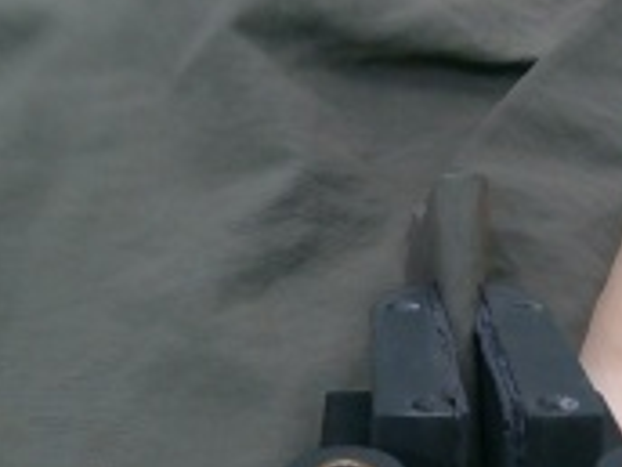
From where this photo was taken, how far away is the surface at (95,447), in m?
0.14 m
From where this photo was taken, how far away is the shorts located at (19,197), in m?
0.18 m
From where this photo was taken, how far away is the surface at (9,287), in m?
0.17 m
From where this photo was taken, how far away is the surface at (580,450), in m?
0.07 m
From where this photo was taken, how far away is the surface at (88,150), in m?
0.19 m
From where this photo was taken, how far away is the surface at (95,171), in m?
0.19 m
